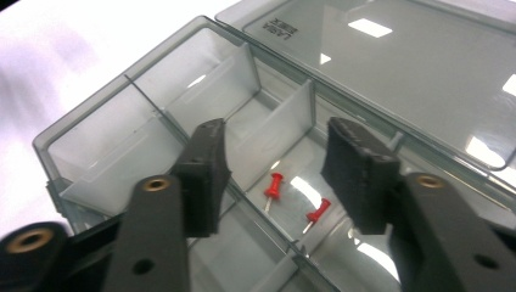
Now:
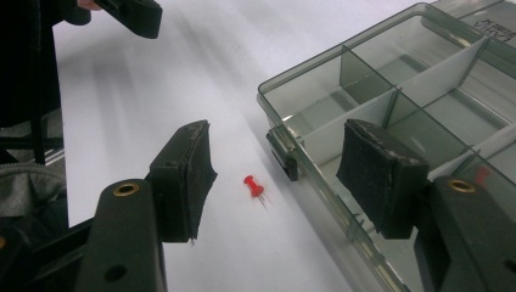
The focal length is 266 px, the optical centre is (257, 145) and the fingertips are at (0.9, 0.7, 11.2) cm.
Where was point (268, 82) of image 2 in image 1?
[46, 132]
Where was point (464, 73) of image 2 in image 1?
[254, 74]
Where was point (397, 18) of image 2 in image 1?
[182, 35]
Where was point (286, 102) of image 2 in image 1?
[92, 142]
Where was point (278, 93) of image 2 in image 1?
[70, 138]
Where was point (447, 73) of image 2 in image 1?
[235, 80]
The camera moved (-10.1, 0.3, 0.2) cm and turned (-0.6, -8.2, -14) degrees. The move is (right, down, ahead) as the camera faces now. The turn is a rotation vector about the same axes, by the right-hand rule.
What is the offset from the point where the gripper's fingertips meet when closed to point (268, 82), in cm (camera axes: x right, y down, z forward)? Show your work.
In image 1: (46, 132)
Lens distortion: small
Without the rotation = (46, 132) rotated by (0.6, 8.2, 14) degrees = (110, 89)
Parallax in x = 110 − 268 = -158 px
Pixels from centre = 110 − 257 = -147 px
Depth = (focal length × move right − pixels from centre × move ahead) / parallax = (266 × (-10.1) − (-147) × 0.2) / (-158) = (-2686.6 − (-29.4)) / (-158) = -2657.2 / (-158) = 16.8 cm
Right of the camera = (x − centre x) × depth / focal length = (268 − 257) × 16.8 / 266 = 0.7 cm
Down from the camera = (y − centre y) × depth / focal length = (82 − 145) × 16.8 / 266 = -4.0 cm
Offset = (right, down, depth) − fingertips = (0.7, -4.0, 16.8) − (0.9, 0.7, 11.2) = (-0.2, -4.7, 5.6) cm
Is that point where the fingertips would close? no
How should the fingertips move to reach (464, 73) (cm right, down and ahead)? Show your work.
In image 1: (254, 74)
Lens distortion: small
Without the rotation = (254, 74) rotated by (0.6, 8.2, 14) degrees = (310, 76)
Parallax in x = 310 − 464 = -154 px
Pixels from centre = 310 − 257 = 53 px
Depth = (focal length × move right − pixels from centre × move ahead) / parallax = (266 × (-10.1) − 53 × 0.2) / (-154) = (-2686.6 − 10.6) / (-154) = -2697.2 / (-154) = 17.5 cm
Right of the camera ≈ 13.8 cm
Down from the camera ≈ -4.8 cm
Offset = (right, down, depth) − fingertips = (13.8, -4.8, 17.5) − (0.9, 0.7, 11.2) = (12.9, -5.5, 6.3) cm
Is that point where the fingertips would close? no
